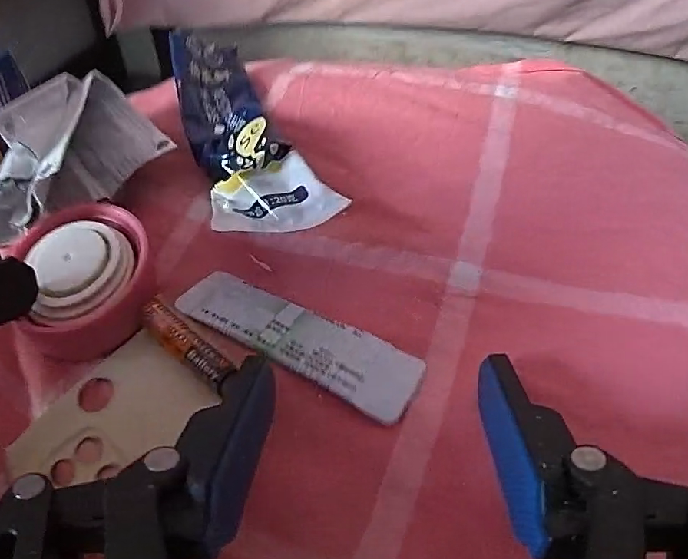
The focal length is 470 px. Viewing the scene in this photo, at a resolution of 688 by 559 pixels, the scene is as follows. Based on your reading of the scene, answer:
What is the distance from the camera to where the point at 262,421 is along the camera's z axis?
0.342 ft

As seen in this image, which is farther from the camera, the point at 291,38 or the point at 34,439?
the point at 291,38

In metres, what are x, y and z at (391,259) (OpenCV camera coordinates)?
(0.015, -0.006, 0.149)

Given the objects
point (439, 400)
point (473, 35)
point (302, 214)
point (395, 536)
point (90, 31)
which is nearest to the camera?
point (395, 536)

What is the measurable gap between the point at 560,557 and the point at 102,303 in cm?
13.6

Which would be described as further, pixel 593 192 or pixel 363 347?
pixel 593 192

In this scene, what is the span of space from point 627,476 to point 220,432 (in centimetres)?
7.7

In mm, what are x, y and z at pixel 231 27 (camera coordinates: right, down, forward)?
(-323, -694, 1151)

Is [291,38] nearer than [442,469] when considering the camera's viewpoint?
No

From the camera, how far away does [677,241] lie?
0.137 meters

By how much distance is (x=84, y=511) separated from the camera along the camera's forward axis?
0.068m

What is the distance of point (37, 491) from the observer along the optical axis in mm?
66

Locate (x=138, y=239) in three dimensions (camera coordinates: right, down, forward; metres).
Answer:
(-0.069, -0.013, 0.148)

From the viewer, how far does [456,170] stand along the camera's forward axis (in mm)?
168

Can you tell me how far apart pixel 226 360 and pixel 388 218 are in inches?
2.83

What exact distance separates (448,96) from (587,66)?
0.936 m

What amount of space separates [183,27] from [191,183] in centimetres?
118.1

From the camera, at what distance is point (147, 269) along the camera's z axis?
0.145 m

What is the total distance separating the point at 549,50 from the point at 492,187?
96.2 centimetres

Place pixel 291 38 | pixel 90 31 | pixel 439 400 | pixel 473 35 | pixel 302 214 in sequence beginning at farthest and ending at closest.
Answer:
pixel 90 31
pixel 291 38
pixel 473 35
pixel 302 214
pixel 439 400

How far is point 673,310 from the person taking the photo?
0.121 m

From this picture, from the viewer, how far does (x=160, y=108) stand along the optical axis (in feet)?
0.733

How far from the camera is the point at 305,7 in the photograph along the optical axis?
3.233ft
